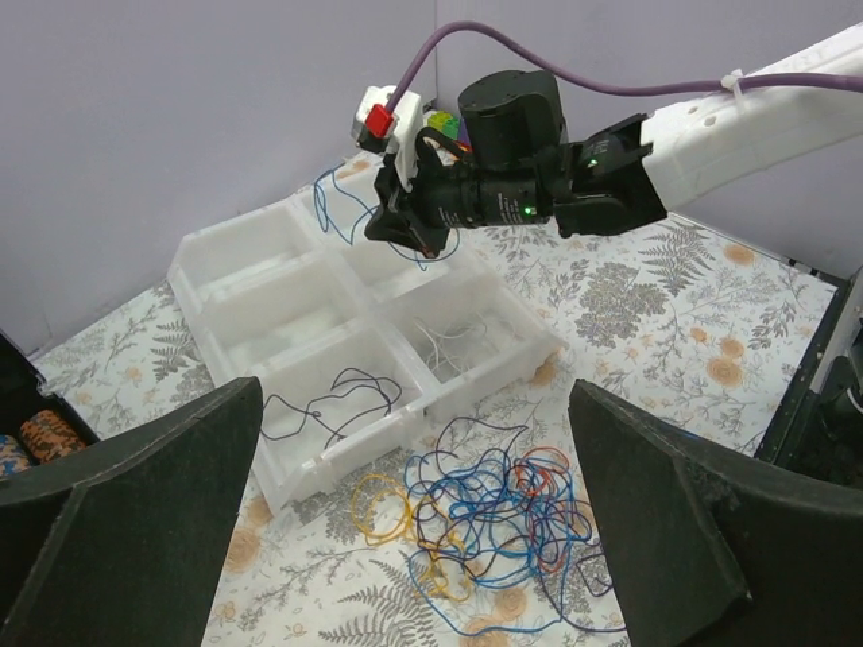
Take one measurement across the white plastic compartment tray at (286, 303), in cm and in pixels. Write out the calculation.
True size ≈ 32.4 cm
Opposite edges: (216, 382), (482, 263)
Size in the image = sqrt((482 - 216)^2 + (382 - 263)^2) = 291 px
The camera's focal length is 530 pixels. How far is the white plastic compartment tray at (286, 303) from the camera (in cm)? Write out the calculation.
Distance = focal length * true size / size in the image = 530 * 32.4 / 291 = 59.0 cm
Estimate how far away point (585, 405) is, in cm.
13.7
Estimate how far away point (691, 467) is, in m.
0.086
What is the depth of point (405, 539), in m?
0.499
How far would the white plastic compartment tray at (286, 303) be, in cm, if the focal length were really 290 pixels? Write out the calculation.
Distance = focal length * true size / size in the image = 290 * 32.4 / 291 = 32.3 cm
